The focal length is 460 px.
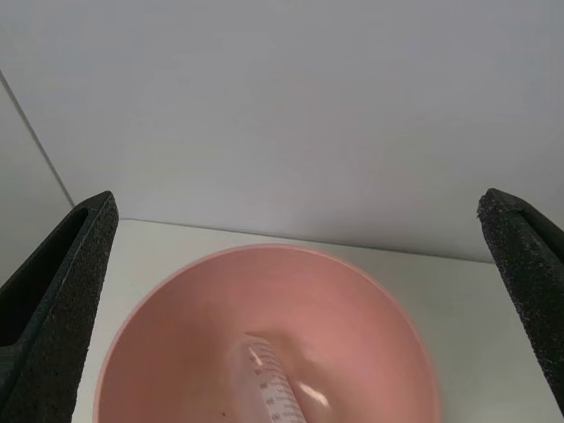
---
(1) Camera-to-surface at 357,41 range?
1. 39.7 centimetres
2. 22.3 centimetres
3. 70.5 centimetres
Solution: 2
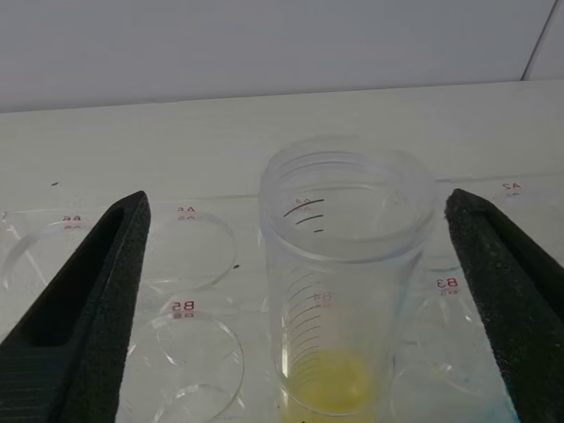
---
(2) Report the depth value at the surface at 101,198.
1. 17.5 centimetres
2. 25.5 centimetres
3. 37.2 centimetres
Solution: 2
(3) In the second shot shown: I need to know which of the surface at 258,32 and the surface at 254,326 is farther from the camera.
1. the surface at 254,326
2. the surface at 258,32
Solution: 2
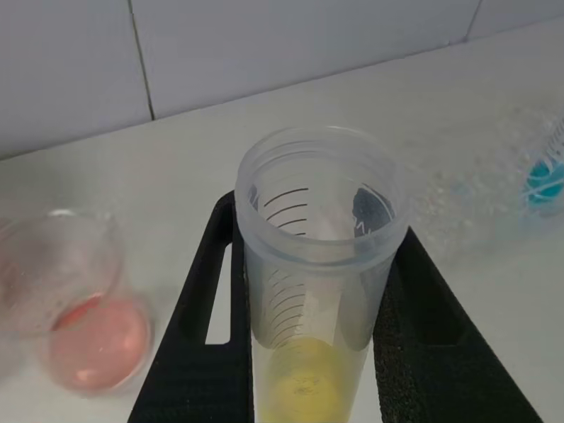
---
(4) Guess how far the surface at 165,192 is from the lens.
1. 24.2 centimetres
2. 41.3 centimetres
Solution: 2
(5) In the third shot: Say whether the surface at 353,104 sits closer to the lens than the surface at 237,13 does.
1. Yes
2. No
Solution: 2
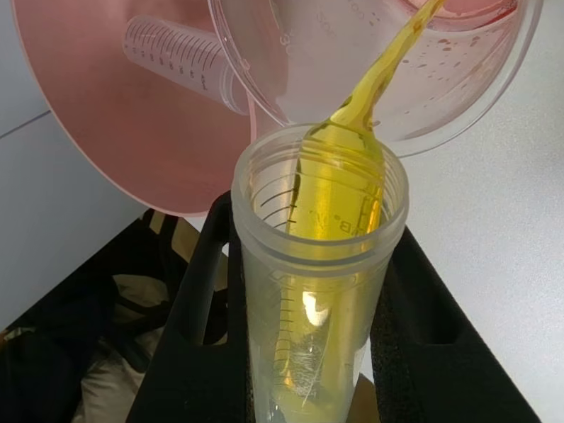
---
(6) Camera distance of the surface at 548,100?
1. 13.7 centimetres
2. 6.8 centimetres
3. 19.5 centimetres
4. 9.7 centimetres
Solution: 3
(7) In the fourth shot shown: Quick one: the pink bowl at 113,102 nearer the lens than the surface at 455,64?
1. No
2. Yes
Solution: 1
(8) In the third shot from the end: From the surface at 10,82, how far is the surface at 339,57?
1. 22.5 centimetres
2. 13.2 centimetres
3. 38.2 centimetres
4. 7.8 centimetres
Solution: 1
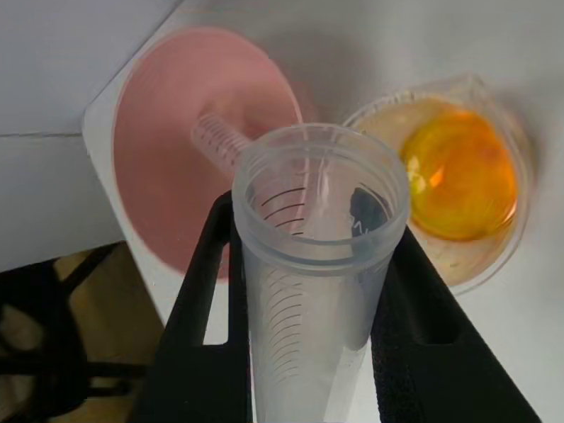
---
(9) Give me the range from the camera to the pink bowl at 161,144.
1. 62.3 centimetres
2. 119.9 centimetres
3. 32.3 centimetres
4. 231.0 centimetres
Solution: 3
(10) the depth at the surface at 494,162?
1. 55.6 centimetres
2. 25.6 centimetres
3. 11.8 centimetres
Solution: 2
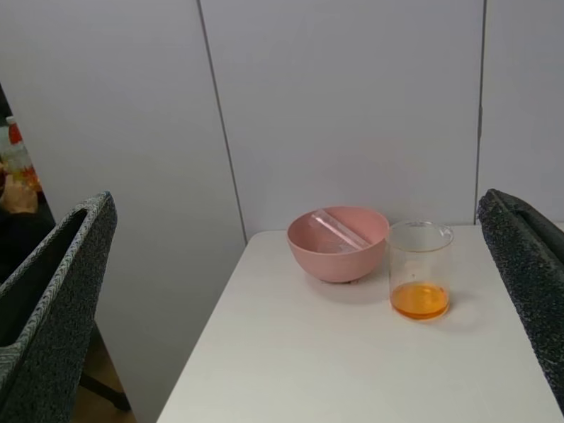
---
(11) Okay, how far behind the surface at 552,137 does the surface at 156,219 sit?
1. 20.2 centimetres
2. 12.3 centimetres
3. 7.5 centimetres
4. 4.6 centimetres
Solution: 1
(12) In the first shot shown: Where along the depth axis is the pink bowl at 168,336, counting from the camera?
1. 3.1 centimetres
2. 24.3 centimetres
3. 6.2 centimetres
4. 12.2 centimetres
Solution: 2
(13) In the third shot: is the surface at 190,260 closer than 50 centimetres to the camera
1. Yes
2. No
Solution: 1
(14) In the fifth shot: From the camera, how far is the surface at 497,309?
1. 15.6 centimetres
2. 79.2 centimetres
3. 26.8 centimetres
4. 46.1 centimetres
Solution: 3
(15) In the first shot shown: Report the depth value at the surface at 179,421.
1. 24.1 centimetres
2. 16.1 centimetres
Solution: 1
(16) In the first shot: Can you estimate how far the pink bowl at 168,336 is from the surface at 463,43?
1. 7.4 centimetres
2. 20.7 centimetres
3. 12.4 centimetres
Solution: 2
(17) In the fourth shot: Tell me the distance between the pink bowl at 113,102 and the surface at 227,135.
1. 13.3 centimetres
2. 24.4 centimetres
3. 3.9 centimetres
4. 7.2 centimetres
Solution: 4
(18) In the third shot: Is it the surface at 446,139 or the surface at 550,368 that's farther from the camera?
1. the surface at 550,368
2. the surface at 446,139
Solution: 2
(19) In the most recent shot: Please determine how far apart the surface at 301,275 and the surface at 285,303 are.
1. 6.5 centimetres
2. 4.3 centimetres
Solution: 1
